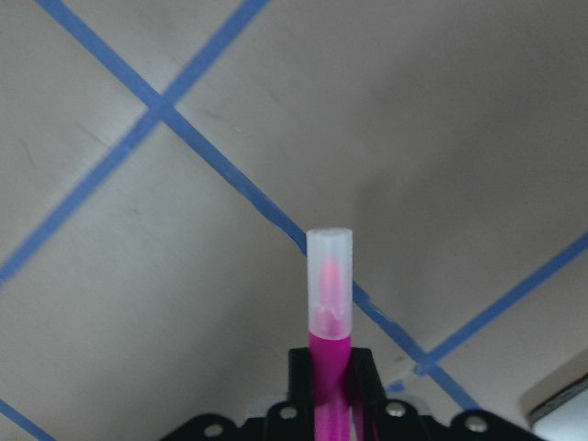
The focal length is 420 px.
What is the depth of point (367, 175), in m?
0.246
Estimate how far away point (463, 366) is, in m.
0.283
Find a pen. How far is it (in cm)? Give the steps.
Location: (329, 245)
Opposite edges: (310, 334), (350, 334)
Span in the image = 350 − 310 = 40 px
Real span ≈ 1.4 cm
Distance from the camera = focal length × real span / span in the image = 420 × 1.4 / 40 = 14.7 cm
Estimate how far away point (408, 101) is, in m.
0.234
